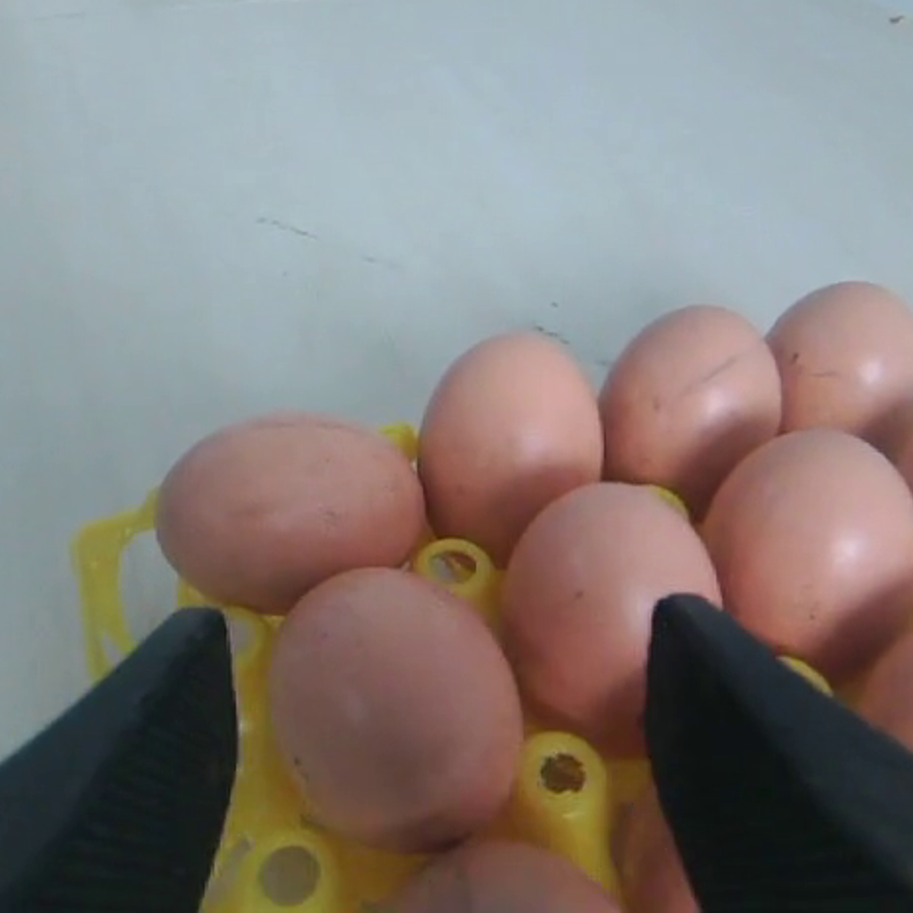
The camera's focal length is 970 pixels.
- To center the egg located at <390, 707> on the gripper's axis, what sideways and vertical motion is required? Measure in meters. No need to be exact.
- left by 0.01 m; down by 0.03 m
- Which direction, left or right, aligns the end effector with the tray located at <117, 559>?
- left
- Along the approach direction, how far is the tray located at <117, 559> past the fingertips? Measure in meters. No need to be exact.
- 0.09 m
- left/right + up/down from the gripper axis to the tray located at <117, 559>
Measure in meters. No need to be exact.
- left by 0.07 m; down by 0.04 m
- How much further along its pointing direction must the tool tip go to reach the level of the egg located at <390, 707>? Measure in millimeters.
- 29 mm
